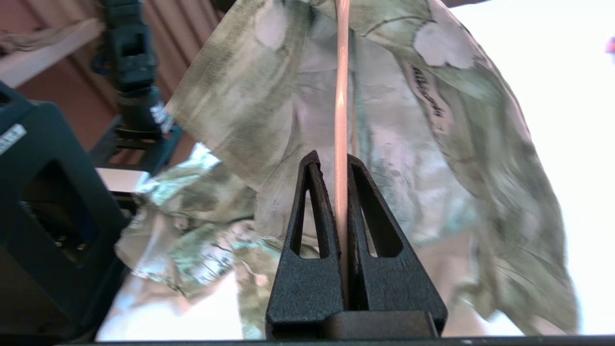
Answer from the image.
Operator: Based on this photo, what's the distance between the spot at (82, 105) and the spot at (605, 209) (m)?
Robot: 2.025 meters
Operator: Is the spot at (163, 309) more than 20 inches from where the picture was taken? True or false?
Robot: false
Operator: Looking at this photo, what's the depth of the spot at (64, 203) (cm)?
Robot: 39.2 centimeters
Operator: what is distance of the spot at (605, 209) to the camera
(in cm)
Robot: 29.9 centimeters
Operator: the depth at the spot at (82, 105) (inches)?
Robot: 63.6 inches
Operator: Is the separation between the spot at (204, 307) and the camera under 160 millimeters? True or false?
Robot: false
